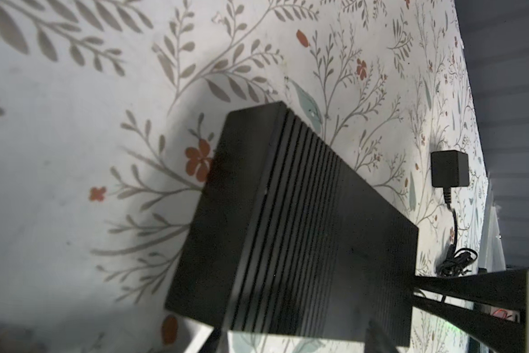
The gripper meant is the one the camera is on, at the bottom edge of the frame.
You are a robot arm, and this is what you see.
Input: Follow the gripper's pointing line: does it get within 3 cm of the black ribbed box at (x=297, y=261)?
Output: yes
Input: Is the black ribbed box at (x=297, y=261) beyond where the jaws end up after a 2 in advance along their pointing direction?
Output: no
